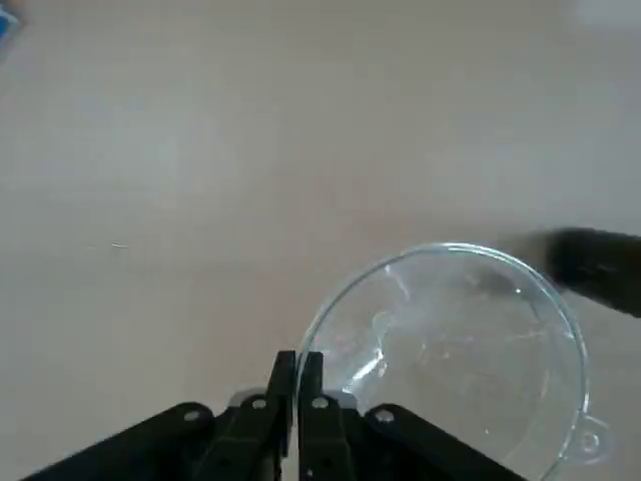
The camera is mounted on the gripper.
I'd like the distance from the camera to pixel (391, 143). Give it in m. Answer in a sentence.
In this image, the depth of pixel (391, 143) is roughly 0.51 meters.
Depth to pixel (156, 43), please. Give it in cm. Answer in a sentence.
Along the camera's viewing axis, pixel (156, 43) is 49 centimeters out.
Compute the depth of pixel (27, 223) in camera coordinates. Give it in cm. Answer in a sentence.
Relative to the camera, pixel (27, 223) sits at a depth of 51 centimeters.
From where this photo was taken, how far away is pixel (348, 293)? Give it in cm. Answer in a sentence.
The distance between the lens and pixel (348, 293) is 16 centimeters.
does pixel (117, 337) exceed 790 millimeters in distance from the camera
No
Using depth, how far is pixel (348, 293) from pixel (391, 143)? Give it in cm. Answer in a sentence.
A straight line from pixel (348, 293) to pixel (391, 143) would be 39 centimeters long.
